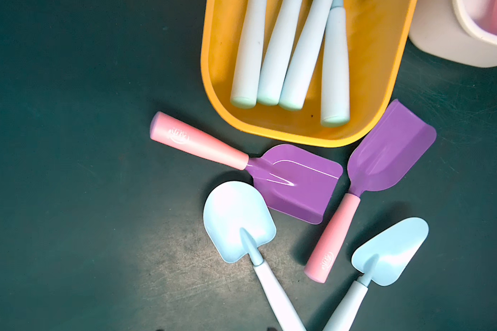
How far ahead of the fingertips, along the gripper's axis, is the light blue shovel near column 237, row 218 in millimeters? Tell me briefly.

The light blue shovel near column 237, row 218: 166 millimeters.

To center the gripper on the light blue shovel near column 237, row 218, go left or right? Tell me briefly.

Right, as far as I can tell.

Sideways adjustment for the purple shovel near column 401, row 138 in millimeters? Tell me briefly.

Looks like 209 millimeters right.

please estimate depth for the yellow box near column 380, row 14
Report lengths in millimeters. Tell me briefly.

Estimated at 216 millimeters.

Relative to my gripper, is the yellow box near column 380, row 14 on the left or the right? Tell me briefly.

Confirmed: right.

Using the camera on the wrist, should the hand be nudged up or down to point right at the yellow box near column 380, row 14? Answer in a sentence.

Head up to aim at the yellow box near column 380, row 14.

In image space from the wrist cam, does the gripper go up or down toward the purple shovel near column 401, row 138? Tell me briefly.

Up, in its own frame.

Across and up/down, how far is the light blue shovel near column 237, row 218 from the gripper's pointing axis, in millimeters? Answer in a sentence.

To center the light blue shovel near column 237, row 218 on the tool axis, the gripper moves 24 millimeters right and 62 millimeters down.

